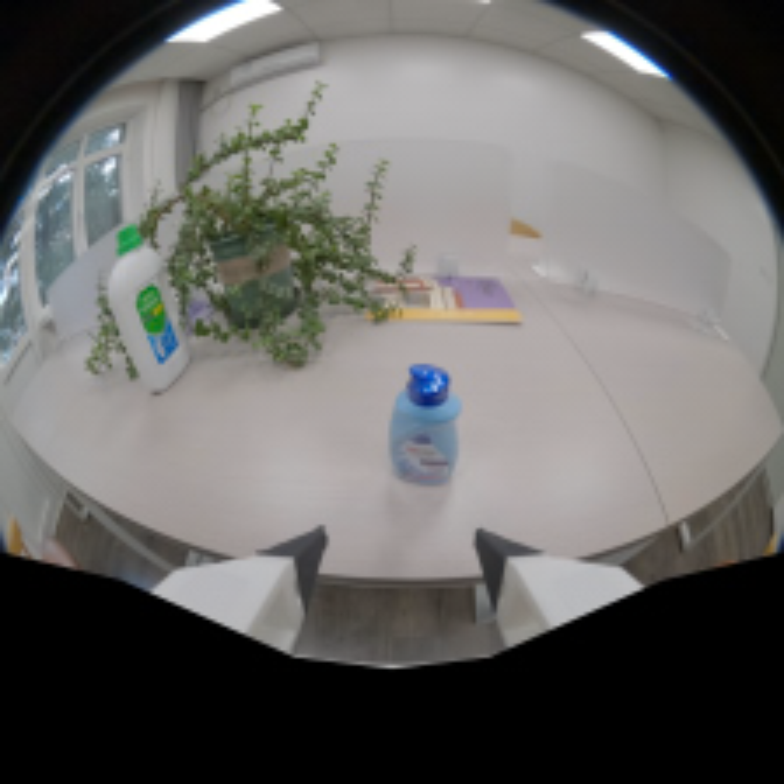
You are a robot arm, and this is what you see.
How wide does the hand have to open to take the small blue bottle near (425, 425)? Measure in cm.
4 centimetres.
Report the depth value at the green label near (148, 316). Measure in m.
0.31 metres.
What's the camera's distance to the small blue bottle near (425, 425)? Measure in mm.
205 millimetres.
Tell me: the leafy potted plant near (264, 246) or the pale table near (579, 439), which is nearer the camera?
The pale table.
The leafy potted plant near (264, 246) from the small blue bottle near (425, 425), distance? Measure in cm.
35 centimetres.
